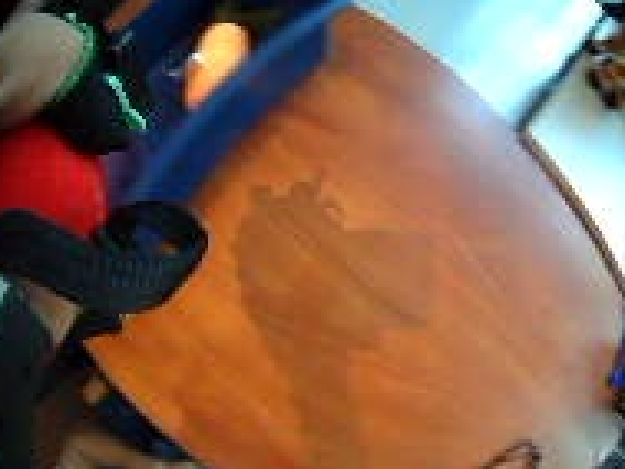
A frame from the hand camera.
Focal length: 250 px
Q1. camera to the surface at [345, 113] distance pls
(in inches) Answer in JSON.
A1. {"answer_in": 10.6}

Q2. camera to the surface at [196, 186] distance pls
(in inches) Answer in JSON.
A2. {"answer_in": 10.5}

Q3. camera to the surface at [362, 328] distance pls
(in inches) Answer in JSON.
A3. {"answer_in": 9.8}

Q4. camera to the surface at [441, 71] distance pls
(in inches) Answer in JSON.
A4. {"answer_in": 10.4}

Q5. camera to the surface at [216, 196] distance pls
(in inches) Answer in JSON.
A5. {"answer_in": 10.9}

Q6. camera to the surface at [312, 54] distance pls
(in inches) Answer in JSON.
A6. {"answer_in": 9.3}

